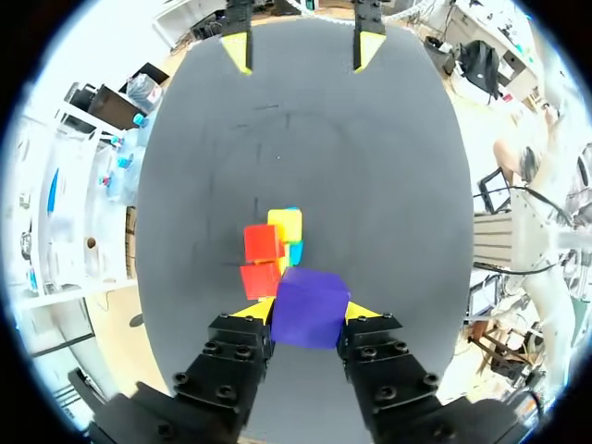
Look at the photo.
Is the width of the top red cube at (264, 247) above 3 in? Return a boolean. false
Tell me how far into the scene the yellow cube at (287, 219) sits, measured from the camera. No need to be exact. 8 in
Please compute the straight-line distance between the purple cube at (313, 298) and the top red cube at (264, 247). No need to be exact. 4 in
